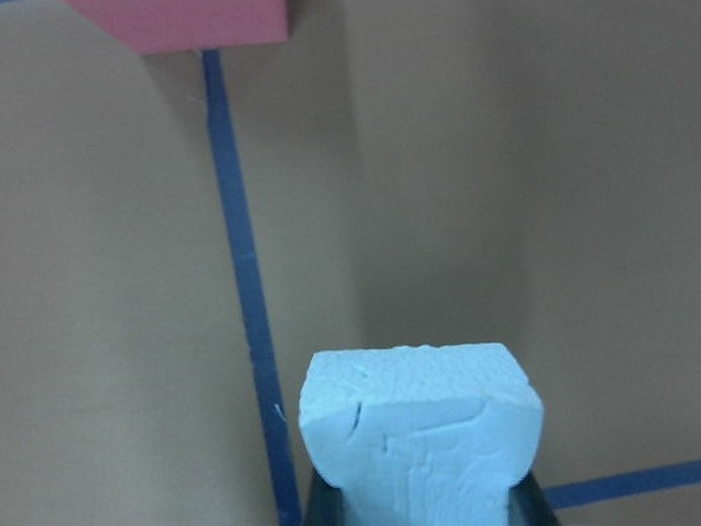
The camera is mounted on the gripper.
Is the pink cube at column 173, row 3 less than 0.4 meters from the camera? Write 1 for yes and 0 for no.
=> 1
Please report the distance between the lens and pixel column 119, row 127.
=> About 0.249 meters from the camera.
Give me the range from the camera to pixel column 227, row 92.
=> 0.247 meters from the camera.
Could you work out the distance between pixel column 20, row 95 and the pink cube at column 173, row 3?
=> Approximately 0.088 meters.
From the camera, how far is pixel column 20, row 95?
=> Depth: 0.249 meters.
